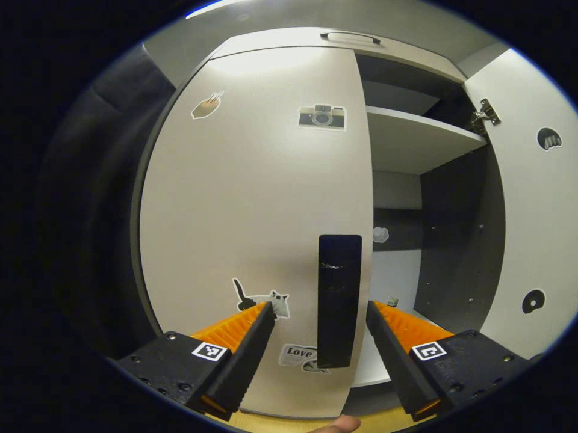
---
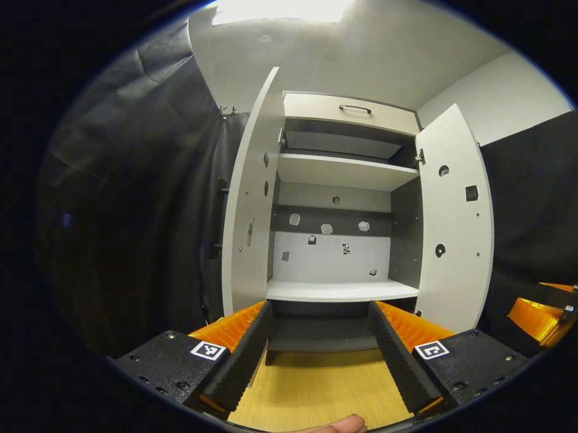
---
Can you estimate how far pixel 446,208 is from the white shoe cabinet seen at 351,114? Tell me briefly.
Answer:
I'd say 439 millimetres.
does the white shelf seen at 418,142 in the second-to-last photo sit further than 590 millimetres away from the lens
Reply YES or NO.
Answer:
NO
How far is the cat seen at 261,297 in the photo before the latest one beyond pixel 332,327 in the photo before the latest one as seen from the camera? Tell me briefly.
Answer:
It's 37 millimetres farther away.
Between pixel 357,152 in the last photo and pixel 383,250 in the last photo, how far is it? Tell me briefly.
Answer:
Around 490 millimetres, point to point.
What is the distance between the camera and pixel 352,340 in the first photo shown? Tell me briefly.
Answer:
Roughly 117 millimetres.
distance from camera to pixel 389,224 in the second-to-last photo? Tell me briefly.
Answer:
The depth is 428 millimetres.
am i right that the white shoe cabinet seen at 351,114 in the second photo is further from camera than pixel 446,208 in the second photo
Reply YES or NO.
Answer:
YES
